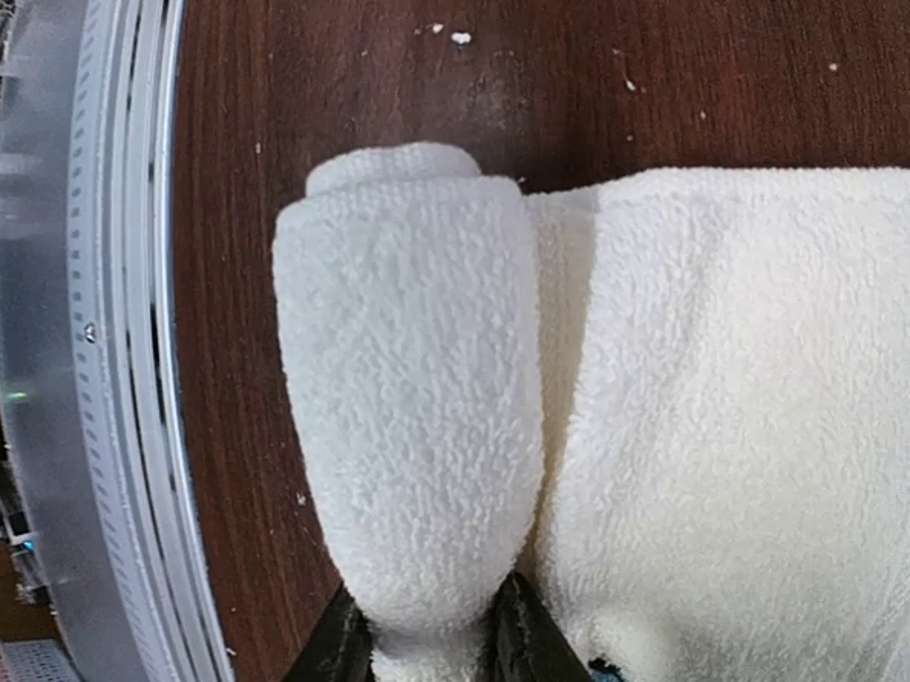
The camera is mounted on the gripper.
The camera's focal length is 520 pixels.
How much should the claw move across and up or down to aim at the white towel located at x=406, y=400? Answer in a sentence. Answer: Go 0.4 cm left and 4.9 cm up.
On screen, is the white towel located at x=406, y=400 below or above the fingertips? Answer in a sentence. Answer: The white towel located at x=406, y=400 appears above the fingertips in the picture.
